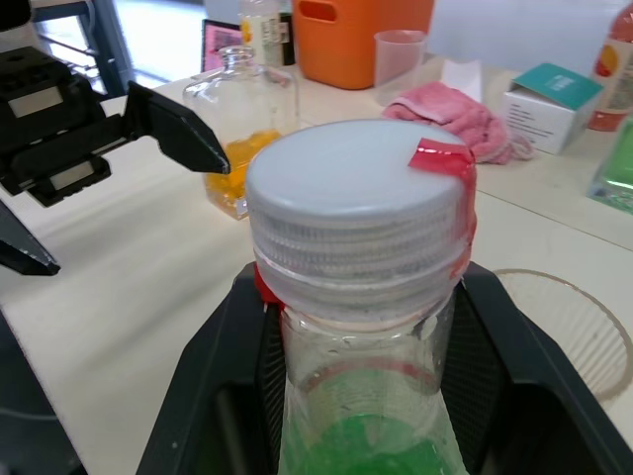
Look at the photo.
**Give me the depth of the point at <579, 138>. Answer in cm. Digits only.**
50

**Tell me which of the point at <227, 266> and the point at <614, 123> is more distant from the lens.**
point at <614, 123>

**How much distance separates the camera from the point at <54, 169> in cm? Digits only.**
17

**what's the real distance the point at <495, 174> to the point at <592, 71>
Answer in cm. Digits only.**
21

